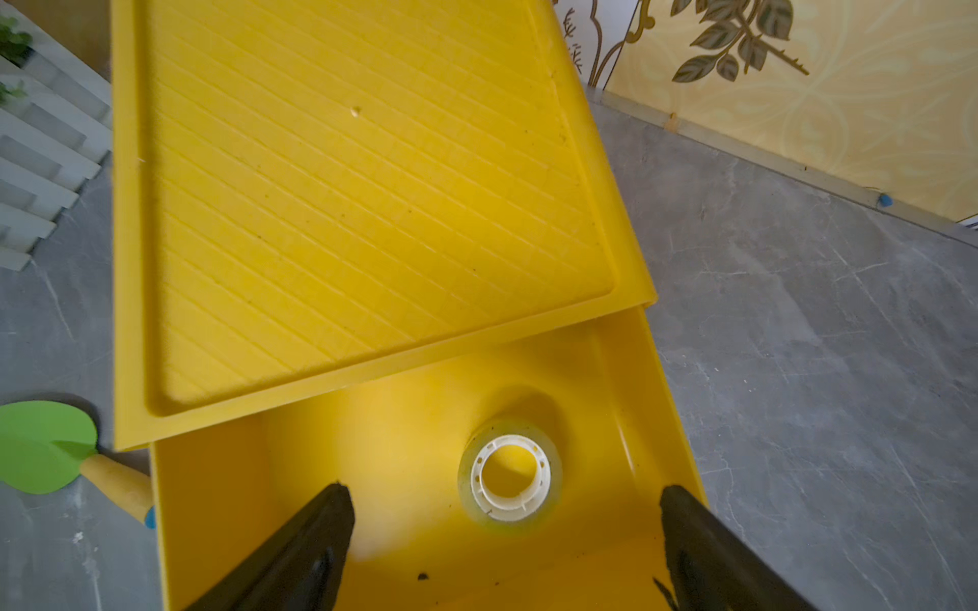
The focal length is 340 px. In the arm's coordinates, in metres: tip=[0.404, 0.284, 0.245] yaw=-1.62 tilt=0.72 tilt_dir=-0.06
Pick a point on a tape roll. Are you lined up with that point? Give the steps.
Tape roll: pixel (507, 512)
Spot straight below the gripper: (499, 463)
Gap right in the image ≈ 0.003 m
Gap up in the image ≈ -0.018 m
Image right, in the arm's axes = (cos(yaw), sin(yaw)) = (cos(-1.62), sin(-1.62)) = (-0.049, -0.999)
Image up, in the arm's axes = (-sin(yaw), cos(yaw)) = (0.999, -0.049)
Move = gap right × image right + gap up × image up = 0.003 × (-0.049, -0.999) + (-0.018) × (0.999, -0.049) = (-0.018, -0.002) m
Goal = tip + move = (0.404, 0.284) + (-0.018, -0.002) = (0.386, 0.282) m
Length of the move = √((-0.018)² + (-0.002)²) = 0.018 m
Lined up (within 0.02 m)? 0.018 < 0.02, so yes
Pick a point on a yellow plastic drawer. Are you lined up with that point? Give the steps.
Yellow plastic drawer: pixel (372, 217)
Spot straight below the gripper: (499, 463)
Gap right in the image ≈ -0.047 m
Gap up in the image ≈ 0.086 m
Image right, in the arm's axes = (cos(yaw), sin(yaw)) = (cos(-1.62), sin(-1.62)) = (-0.049, -0.999)
Image up, in the arm's axes = (-sin(yaw), cos(yaw)) = (0.999, -0.049)
Move = gap right × image right + gap up × image up = -0.047 × (-0.049, -0.999) + 0.086 × (0.999, -0.049) = (0.088, 0.043) m
Goal = tip + move = (0.404, 0.284) + (0.088, 0.043) = (0.492, 0.327) m
Length of the move = √(0.088² + 0.043²) = 0.098 m
Lined up (within 0.02 m)? 0.098 ≥ 0.02, so no
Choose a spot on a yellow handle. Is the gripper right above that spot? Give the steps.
Yellow handle: pixel (124, 484)
Spot straight below the gripper: (499, 463)
Gap right in the image ≈ -0.308 m
Gap up in the image ≈ -0.035 m
Image right, in the arm's axes = (cos(yaw), sin(yaw)) = (cos(-1.62), sin(-1.62)) = (-0.049, -0.999)
Image up, in the arm's axes = (-sin(yaw), cos(yaw)) = (0.999, -0.049)
Move = gap right × image right + gap up × image up = -0.308 × (-0.049, -0.999) + (-0.035) × (0.999, -0.049) = (-0.020, 0.309) m
Goal = tip + move = (0.404, 0.284) + (-0.020, 0.309) = (0.384, 0.593) m
Length of the move = √((-0.020)² + 0.309²) = 0.310 m
Lined up (within 0.02 m)? 0.310 ≥ 0.02, so no
